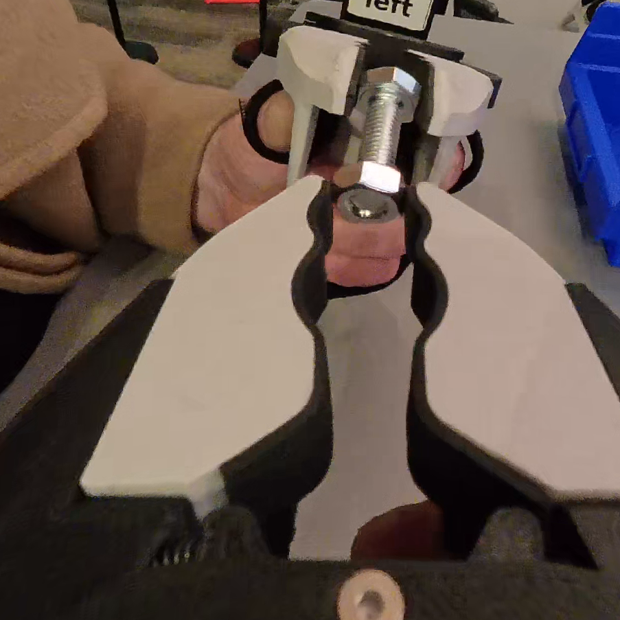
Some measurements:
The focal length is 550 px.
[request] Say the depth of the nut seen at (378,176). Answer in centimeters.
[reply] 12.7 cm
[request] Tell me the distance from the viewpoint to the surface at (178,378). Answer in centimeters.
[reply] 8.2 cm
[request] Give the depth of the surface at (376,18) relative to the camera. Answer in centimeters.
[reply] 24.7 cm
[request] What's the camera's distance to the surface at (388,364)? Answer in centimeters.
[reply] 30.1 cm
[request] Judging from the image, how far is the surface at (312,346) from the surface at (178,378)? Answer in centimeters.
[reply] 1.9 cm
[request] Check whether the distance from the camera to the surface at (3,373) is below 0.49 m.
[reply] yes
